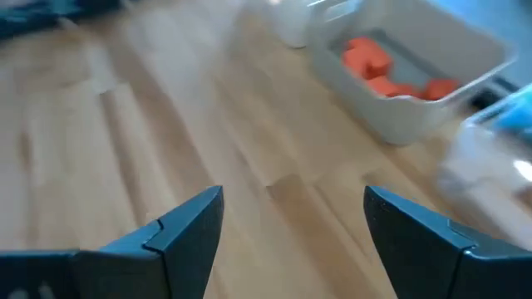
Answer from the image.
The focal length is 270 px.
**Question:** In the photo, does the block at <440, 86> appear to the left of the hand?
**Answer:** No.

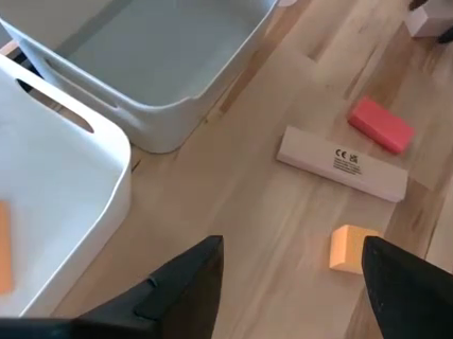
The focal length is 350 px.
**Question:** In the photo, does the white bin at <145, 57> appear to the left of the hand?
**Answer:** Yes.

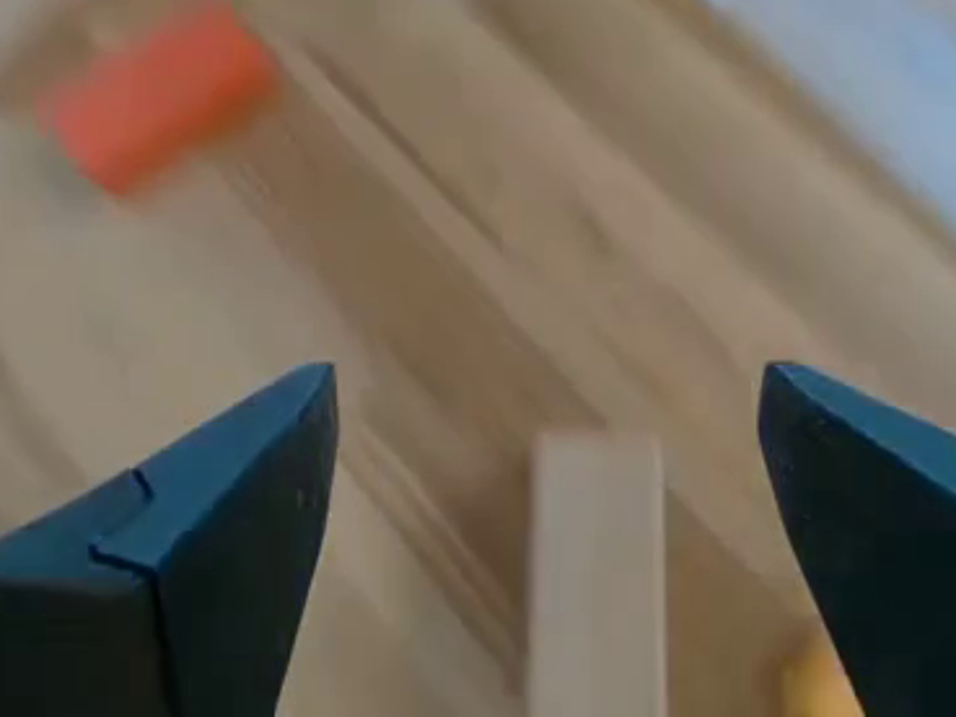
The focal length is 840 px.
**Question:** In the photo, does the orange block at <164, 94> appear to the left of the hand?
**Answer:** Yes.

